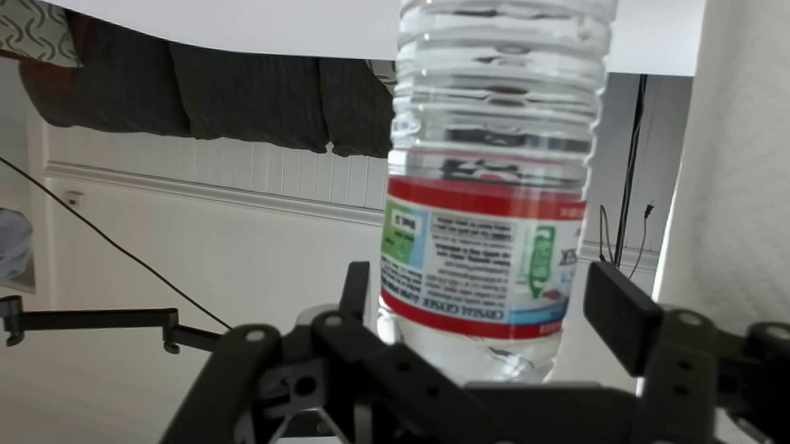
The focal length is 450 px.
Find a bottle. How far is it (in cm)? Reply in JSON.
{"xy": [503, 73], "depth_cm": 12.6}
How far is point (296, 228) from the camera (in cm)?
206.9
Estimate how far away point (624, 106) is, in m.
1.57
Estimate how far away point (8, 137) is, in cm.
249.7
